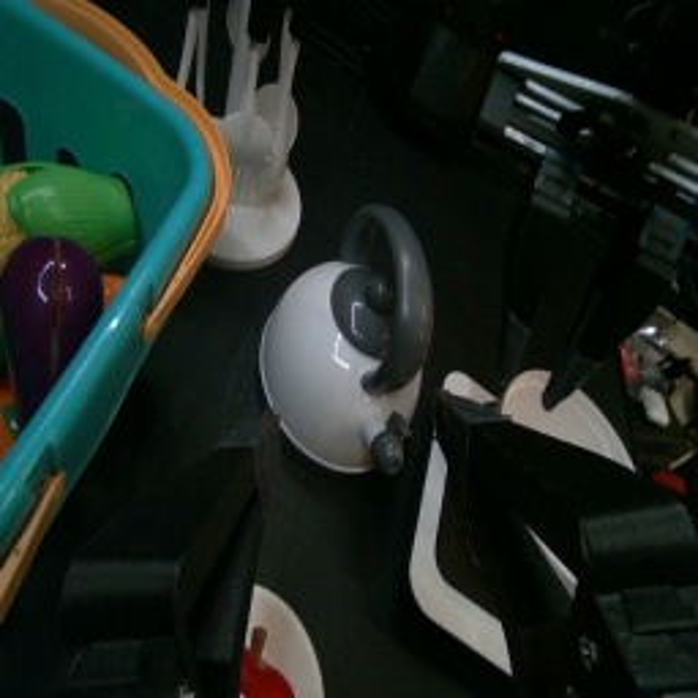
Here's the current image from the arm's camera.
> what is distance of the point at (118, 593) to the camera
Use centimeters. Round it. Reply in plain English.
The point at (118, 593) has a depth from the camera of 7cm.
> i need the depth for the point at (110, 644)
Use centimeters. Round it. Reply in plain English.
Relative to the camera, the point at (110, 644) sits at a depth of 7cm.
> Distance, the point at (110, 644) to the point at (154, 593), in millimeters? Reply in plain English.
The point at (110, 644) and the point at (154, 593) sit about 9mm from each other.
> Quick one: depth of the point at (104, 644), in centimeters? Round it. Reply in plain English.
Looking through the camera, the point at (104, 644) is about 7cm away.
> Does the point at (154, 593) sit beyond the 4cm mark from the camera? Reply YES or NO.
YES.
